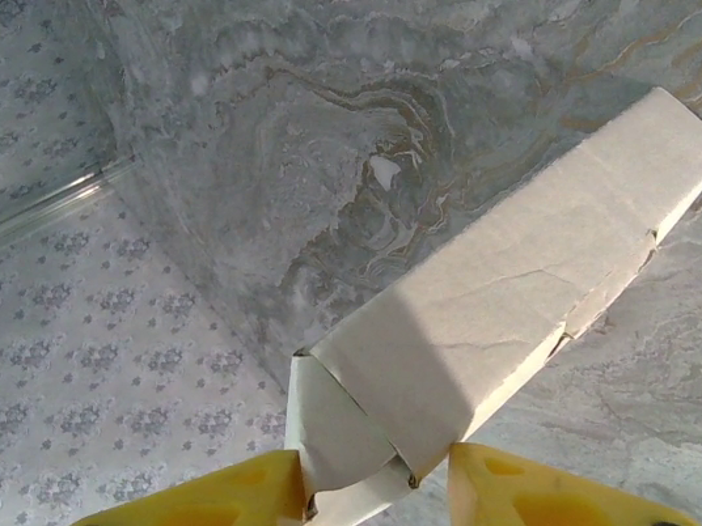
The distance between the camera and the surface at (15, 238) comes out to 77 cm.
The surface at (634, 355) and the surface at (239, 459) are 63 cm apart.
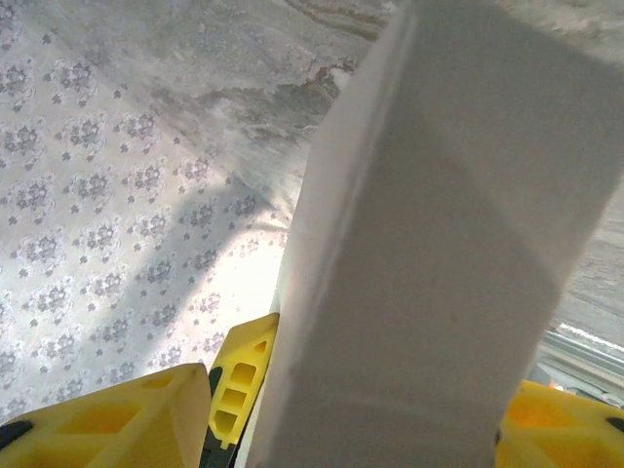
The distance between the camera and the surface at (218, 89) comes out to 30 cm.
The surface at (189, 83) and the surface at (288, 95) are 16 cm apart.
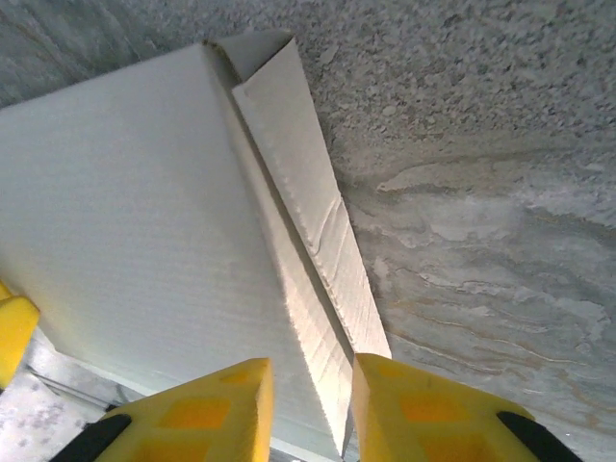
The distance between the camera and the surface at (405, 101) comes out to 9 cm.
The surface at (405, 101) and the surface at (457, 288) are 6 cm apart.
